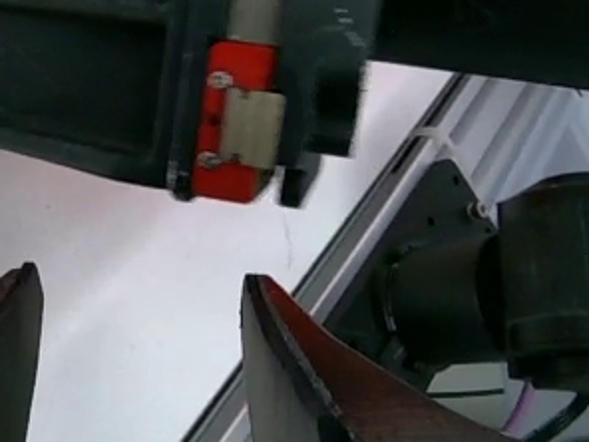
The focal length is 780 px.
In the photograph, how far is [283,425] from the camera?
9.8 cm

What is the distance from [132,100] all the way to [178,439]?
243 mm

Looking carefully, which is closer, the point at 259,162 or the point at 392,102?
the point at 259,162

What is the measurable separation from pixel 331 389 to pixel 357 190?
1.167ft

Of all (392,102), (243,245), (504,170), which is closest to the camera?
(243,245)

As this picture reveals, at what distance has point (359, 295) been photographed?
1.342 ft

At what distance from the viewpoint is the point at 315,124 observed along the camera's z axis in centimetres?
9.5

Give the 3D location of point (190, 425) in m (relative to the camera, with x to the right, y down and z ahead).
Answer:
(-0.045, 0.088, 0.337)

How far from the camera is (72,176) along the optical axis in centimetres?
31.7

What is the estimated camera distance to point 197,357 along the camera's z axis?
346mm

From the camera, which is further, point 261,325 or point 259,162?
point 261,325

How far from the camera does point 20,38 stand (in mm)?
119

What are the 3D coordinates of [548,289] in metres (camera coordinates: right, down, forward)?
(0.101, 0.027, 0.334)

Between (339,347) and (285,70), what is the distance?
38 mm

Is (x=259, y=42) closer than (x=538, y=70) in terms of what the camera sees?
Yes

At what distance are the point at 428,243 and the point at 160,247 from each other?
15.4 cm

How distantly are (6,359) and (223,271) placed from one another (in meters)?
0.250

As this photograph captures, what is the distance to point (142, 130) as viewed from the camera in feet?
0.379

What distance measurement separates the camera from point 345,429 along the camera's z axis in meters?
0.079

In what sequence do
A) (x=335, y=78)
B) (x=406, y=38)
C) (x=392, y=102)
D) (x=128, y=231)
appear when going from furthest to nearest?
(x=392, y=102), (x=128, y=231), (x=406, y=38), (x=335, y=78)

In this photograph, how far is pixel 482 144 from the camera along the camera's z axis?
1.762ft

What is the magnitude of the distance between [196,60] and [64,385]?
23.2 cm

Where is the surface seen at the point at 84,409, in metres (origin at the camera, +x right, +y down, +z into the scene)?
(-0.083, 0.075, 0.302)
